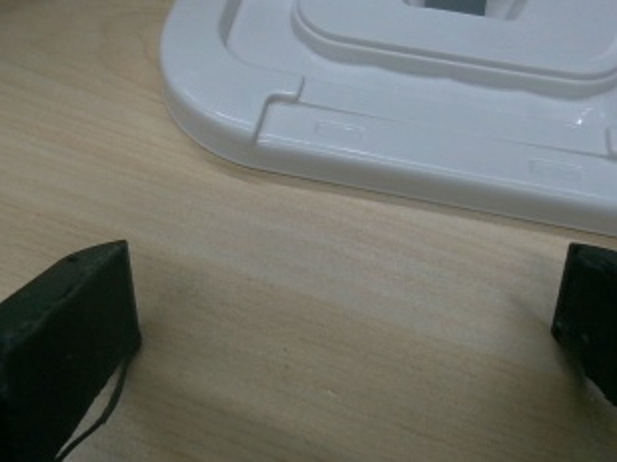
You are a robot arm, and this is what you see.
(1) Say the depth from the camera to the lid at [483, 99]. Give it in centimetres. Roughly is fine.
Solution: 12 centimeters
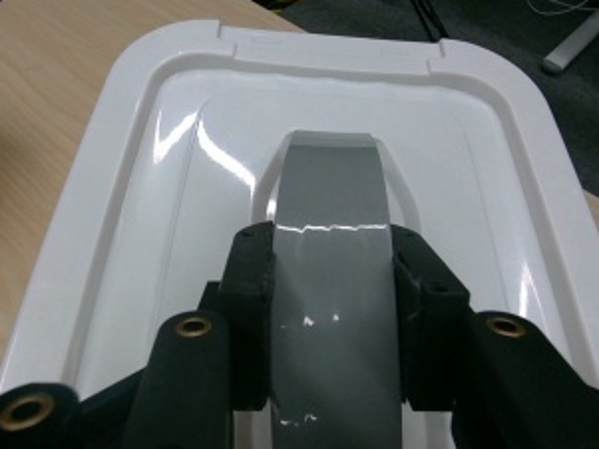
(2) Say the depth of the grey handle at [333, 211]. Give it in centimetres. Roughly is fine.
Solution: 10 centimeters
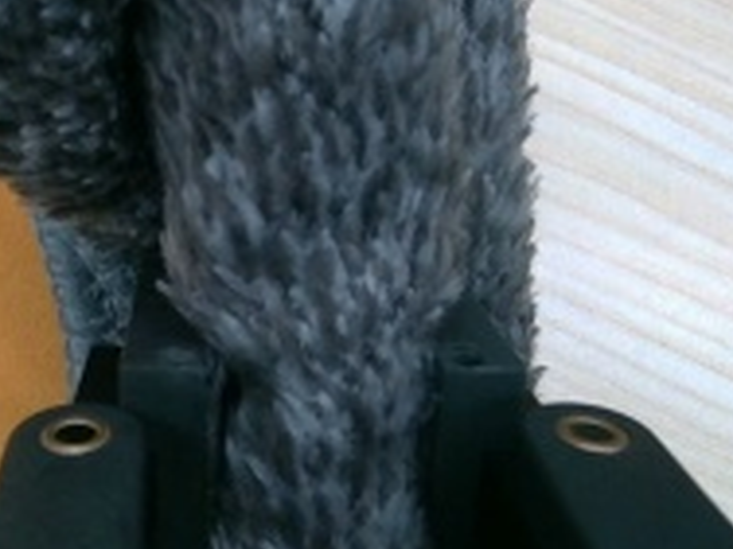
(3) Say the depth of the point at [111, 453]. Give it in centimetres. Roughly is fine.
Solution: 7 centimeters
